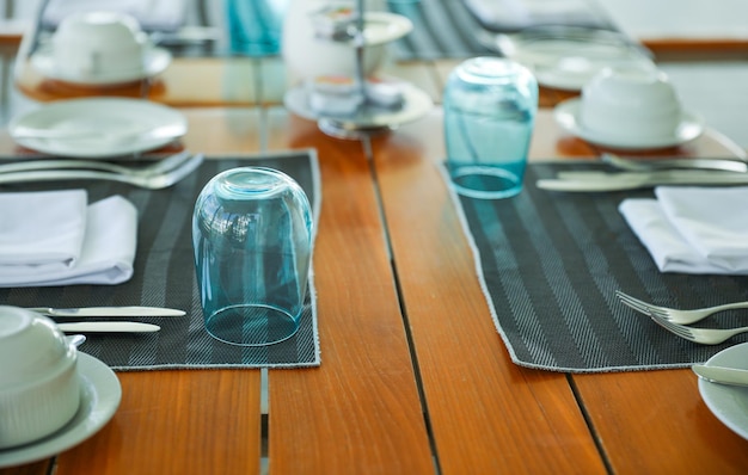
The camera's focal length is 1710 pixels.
- What's the 3D distance the blue glass tumbler at (x=252, y=255) to the surface at (x=555, y=406), in millimeters? Reply in plain English.
- approx 222 millimetres
- how far away is the surface at (x=632, y=184) from the camera in this shot
(in millimeters) Reply in plain English.
- About 1401 millimetres.
- distance camera the blue glass tumbler at (x=252, y=255)
(in millimeters) Reply in plain English.
- Maybe 1127 millimetres.
- Give me the range from the camera to the silver knife at (x=108, y=312). (in millimeters) Reply in plain English.
- It's 1143 millimetres away.
- Say which is nearer to the lens: the white plate at (x=99, y=122) or the surface at (x=595, y=47). Reply in plain English.
- Should be the white plate at (x=99, y=122).
- How far off is the white plate at (x=99, y=122) from the silver knife at (x=108, y=312), in millimeters? Reply in plain English.
- They're about 405 millimetres apart.
